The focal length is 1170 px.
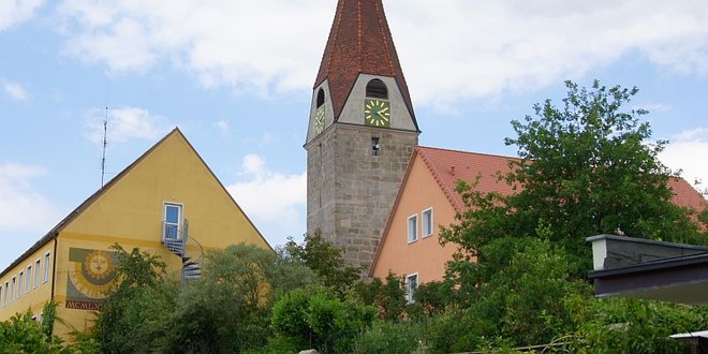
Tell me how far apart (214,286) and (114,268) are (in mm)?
6529

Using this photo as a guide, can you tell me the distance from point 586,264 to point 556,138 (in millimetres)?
4122

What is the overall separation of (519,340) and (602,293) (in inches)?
512

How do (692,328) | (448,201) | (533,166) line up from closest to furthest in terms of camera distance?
(692,328), (533,166), (448,201)

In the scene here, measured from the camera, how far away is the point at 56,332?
37594 mm

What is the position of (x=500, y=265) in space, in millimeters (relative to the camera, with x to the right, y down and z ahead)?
(3368, 2035, 26797)

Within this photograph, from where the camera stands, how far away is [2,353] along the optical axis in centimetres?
1792

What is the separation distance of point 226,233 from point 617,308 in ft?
99.5

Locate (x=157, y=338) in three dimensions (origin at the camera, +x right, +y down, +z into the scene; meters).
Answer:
(-5.73, 4.70, 33.91)

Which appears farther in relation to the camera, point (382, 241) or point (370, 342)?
point (382, 241)

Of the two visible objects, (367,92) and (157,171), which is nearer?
(157,171)

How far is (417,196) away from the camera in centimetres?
4131

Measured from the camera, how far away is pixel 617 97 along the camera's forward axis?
29.3 metres

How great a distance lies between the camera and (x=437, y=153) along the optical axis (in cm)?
4175

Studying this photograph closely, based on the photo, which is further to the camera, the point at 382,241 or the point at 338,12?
the point at 338,12

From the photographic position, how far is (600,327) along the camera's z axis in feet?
40.3

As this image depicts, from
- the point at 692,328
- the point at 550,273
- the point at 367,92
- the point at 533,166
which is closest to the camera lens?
the point at 692,328

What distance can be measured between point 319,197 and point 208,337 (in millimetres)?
20311

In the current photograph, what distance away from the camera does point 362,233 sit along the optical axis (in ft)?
171

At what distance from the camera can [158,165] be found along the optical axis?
41531 mm

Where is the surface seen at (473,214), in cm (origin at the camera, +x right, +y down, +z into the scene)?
(294, 91, 2869)

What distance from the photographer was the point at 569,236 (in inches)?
1094

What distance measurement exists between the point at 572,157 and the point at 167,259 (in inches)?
669
